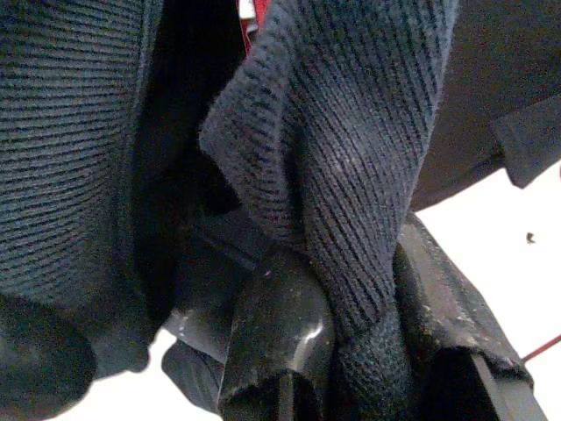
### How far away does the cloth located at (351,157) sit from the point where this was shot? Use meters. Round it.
Its depth is about 0.06 m.

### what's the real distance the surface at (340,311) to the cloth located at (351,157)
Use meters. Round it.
Somewhere around 0.03 m.

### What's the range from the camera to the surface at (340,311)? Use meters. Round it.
About 0.06 m from the camera.

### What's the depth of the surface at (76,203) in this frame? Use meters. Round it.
0.07 m from the camera.

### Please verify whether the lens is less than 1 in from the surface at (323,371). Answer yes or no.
no

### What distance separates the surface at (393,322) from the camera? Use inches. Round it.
Its depth is about 2 in.

